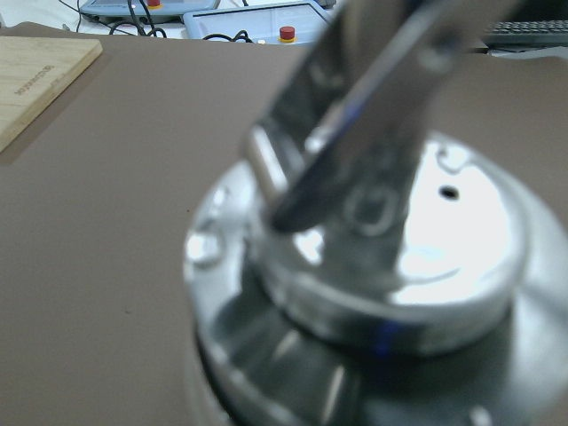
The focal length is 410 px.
> How much farther from the viewer is the spot at pixel column 444, row 309 than the spot at pixel column 440, row 81?
0.9 inches more distance.
> Let me know the depth of the spot at pixel column 159, row 65.
Around 20.5 inches.
> Which lies at the greater depth: the spot at pixel column 444, row 162 or the spot at pixel column 499, row 405?
That would be the spot at pixel column 444, row 162.
